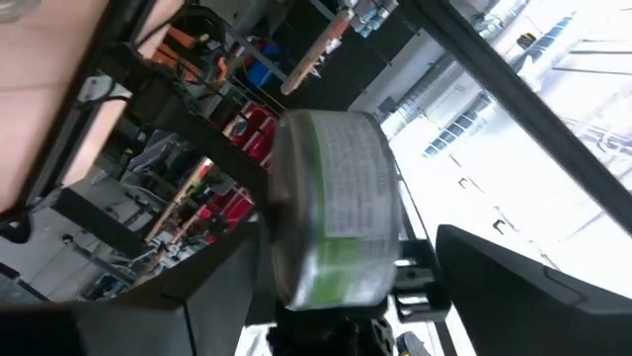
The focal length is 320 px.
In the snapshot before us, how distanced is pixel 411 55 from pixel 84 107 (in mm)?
4043

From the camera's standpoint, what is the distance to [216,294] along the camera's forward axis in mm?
72

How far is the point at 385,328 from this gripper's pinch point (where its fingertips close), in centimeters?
24.1

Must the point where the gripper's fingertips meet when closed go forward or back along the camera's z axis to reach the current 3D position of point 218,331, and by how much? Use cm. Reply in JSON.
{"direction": "back", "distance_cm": 3.4}

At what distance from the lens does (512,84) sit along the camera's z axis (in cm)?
42.9

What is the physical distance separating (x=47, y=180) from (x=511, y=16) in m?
4.76

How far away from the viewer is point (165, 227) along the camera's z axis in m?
3.64

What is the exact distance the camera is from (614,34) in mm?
2993

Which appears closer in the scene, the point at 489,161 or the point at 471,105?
the point at 489,161

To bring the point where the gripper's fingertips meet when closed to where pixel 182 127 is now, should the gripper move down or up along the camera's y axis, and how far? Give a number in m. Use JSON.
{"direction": "up", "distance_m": 0.104}

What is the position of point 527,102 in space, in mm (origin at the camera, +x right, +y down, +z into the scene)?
(288, -108, 435)

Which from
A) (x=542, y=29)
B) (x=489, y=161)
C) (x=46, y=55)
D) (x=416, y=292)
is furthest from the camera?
(x=542, y=29)

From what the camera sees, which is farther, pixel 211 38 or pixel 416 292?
pixel 211 38

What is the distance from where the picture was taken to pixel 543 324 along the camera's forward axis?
6.1 centimetres

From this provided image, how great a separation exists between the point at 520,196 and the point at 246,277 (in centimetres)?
324.2

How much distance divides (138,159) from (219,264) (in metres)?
2.40

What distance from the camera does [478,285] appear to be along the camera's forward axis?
0.08 m

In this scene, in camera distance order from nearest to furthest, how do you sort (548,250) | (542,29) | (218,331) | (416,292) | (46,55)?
(218,331), (416,292), (46,55), (548,250), (542,29)

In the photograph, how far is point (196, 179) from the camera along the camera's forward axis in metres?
3.49

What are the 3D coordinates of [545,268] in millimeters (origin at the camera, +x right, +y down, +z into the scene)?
(53, 20, 73)

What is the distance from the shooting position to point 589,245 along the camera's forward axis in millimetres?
2188

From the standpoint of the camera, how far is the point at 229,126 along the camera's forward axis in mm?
3322

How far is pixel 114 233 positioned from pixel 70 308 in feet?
6.83

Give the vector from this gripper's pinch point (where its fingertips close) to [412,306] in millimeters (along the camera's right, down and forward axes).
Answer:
(51, 63, 99)

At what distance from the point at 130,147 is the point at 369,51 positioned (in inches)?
112.80

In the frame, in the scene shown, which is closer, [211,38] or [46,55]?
[46,55]

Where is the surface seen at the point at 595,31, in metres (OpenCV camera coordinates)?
(2.783, -1.497, 3.166)
